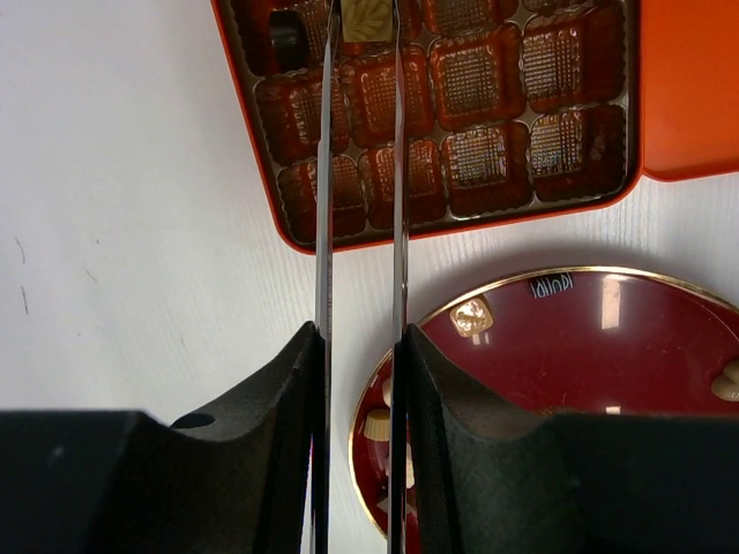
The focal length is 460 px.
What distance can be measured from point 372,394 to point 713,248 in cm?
23.4

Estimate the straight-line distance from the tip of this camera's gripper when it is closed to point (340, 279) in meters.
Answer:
0.16

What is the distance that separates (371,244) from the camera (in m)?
0.24

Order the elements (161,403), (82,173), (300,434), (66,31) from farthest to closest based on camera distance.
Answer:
(161,403), (82,173), (66,31), (300,434)

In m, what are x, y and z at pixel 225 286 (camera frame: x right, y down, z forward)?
(-0.103, 0.005, 0.321)

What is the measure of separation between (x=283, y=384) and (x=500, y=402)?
43 millimetres

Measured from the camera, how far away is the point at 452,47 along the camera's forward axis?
9.31 inches

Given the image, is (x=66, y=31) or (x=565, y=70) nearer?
(x=565, y=70)

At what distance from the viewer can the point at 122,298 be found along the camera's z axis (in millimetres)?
334

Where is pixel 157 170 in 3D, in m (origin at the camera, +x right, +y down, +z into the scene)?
(-0.139, -0.071, 0.294)

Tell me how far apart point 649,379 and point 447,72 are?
243 millimetres

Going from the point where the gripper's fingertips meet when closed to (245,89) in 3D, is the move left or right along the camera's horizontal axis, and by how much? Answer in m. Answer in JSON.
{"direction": "left", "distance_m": 0.057}

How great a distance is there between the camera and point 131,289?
0.33 m

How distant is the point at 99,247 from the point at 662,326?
0.39 meters

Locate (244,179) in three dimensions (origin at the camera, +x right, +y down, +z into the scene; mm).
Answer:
(-81, -64, 290)

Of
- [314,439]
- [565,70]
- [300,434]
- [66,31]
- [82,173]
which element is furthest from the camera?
[82,173]

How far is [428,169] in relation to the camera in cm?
25.0

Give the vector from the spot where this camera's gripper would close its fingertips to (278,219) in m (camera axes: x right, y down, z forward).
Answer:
(-0.045, -0.050, 0.089)

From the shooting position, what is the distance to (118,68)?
272 millimetres

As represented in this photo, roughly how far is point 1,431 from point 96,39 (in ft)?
1.02

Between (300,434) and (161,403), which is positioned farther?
(161,403)

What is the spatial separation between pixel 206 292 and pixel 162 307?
1.53 inches

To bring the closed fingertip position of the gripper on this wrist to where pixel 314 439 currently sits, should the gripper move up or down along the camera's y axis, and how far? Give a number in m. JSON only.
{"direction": "down", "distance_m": 0.022}

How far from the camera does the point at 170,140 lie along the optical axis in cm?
28.5

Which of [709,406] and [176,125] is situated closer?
[176,125]

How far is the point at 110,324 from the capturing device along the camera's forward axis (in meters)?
0.34

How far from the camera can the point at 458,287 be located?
11.89 inches
